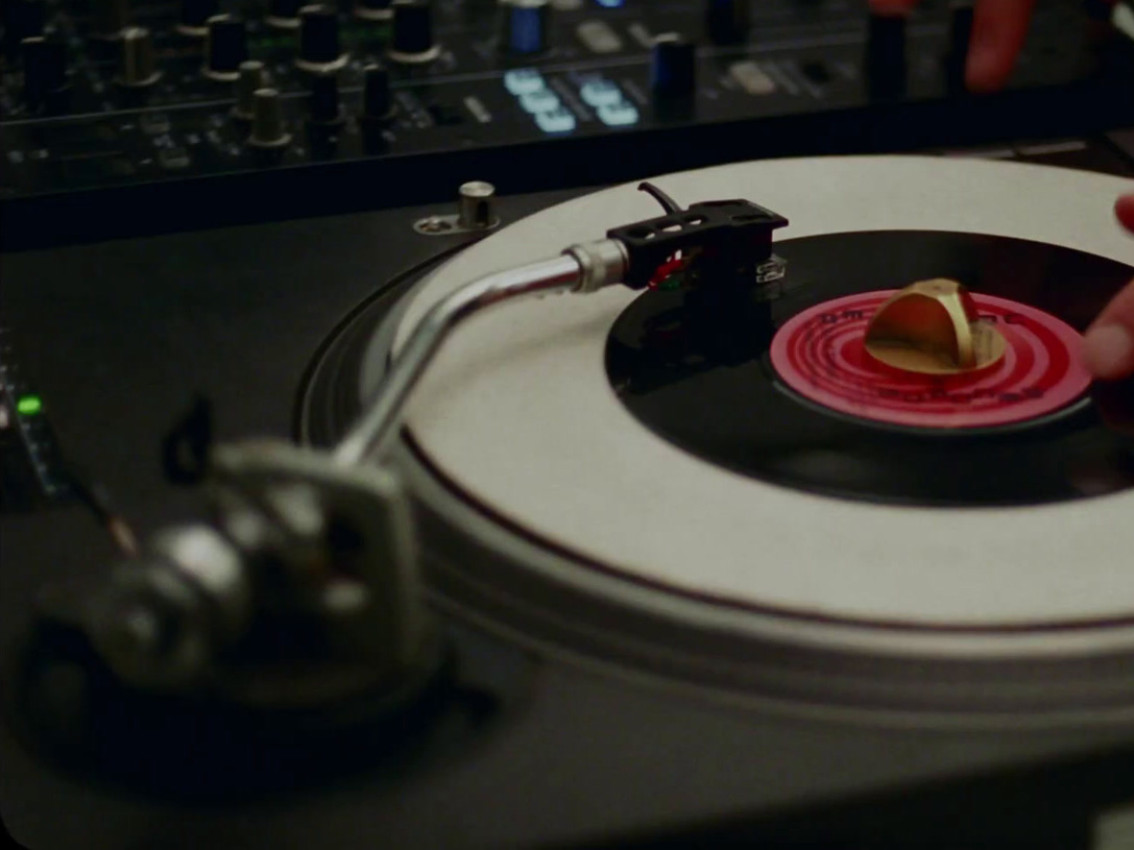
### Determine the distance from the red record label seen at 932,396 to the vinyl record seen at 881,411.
2.2 centimeters

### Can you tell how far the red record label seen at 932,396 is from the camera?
82.6 centimeters

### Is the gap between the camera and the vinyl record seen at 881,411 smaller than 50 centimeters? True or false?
false

